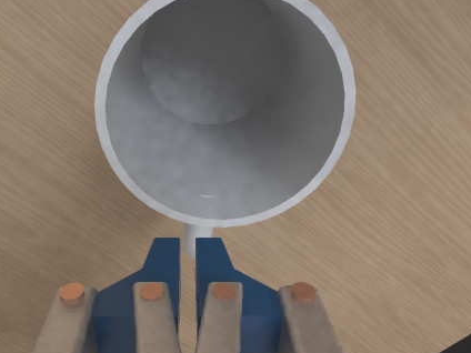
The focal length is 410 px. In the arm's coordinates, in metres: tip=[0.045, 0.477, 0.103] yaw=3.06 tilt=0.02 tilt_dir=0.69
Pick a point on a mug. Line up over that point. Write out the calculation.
Mug: at (224, 101)
Going straight down, the gripper lands at: (190, 108)
Error right in the picture: about 0.018 m
Error up in the picture: about 0.004 m
Picture right, in the arm's axes = (cos(yaw), sin(yaw)) = (cos(3.06), sin(3.06)) = (-0.997, 0.082)
Picture up, in the arm's axes = (-sin(yaw), cos(yaw)) = (-0.082, -0.997)
Move = error right * picture right + error up * picture up = 0.018 * (-0.997, 0.082) + 0.004 * (-0.082, -0.997) = (-0.018, -0.003) m
New position = tip + move = (0.045, 0.477) + (-0.018, -0.003) = (0.027, 0.474) m
Length of the move = sqrt((-0.018)^2 + (-0.003)^2) = 0.018 m
Already lined up (within 0.02 m)? 0.018 < 0.02, so yes
